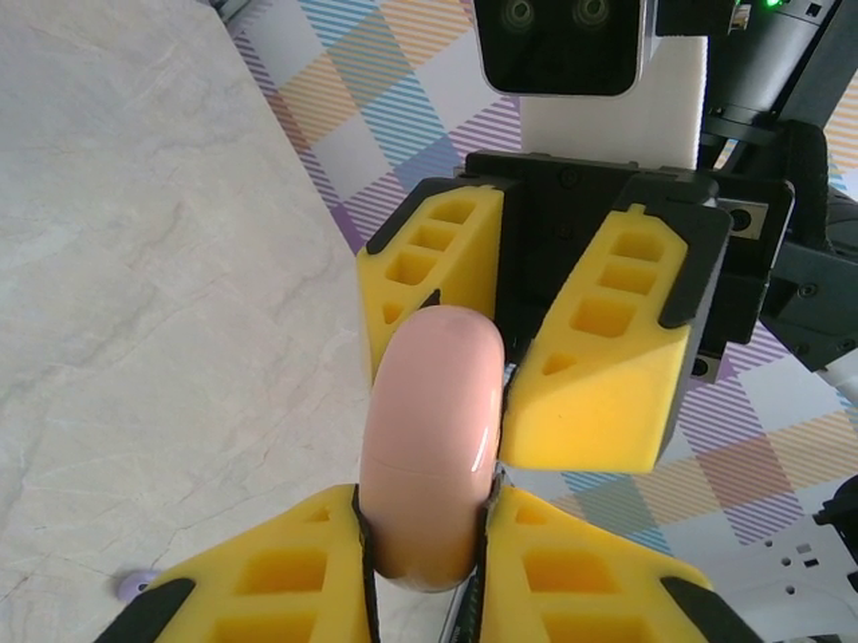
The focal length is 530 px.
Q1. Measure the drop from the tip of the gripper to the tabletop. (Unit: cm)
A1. 25.5 centimetres

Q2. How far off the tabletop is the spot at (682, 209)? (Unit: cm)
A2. 31.7 centimetres

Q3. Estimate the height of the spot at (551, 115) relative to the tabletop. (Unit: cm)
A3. 30.0 centimetres

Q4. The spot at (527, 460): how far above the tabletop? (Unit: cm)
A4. 27.2 centimetres

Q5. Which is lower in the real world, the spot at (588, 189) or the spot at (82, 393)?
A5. the spot at (82, 393)

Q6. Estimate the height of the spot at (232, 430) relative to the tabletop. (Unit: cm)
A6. 0.0 centimetres

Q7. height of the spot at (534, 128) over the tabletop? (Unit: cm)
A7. 29.4 centimetres

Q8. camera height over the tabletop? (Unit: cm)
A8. 30.6 centimetres

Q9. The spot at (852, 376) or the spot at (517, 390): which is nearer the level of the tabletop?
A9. the spot at (517, 390)

